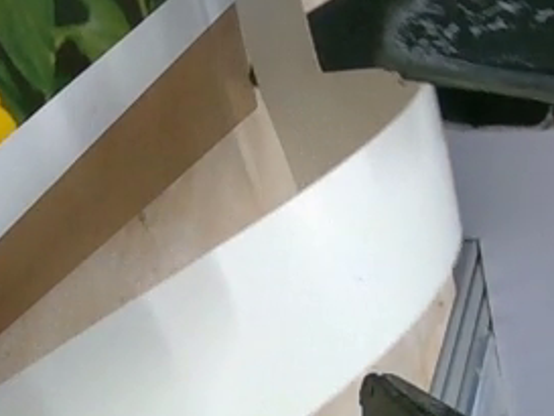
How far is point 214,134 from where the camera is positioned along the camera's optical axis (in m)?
0.29

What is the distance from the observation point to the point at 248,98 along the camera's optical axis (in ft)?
1.04

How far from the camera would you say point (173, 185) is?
0.861 ft

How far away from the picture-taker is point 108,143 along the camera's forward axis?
0.751ft

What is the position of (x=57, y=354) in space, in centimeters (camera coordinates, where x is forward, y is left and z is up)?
(20.2, 5.2, -3.5)

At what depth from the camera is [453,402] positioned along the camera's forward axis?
0.58 meters

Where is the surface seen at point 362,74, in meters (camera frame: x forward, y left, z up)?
(0.294, -0.025, 0.042)

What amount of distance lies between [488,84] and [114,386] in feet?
0.37

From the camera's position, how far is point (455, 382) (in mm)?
589

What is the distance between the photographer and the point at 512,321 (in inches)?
27.60

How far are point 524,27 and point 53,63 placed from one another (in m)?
0.10

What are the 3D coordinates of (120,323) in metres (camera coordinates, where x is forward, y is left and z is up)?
(0.228, 0.042, -0.031)

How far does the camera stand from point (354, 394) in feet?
1.32

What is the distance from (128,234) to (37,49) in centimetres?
5.8

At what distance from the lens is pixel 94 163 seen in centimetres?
22.2
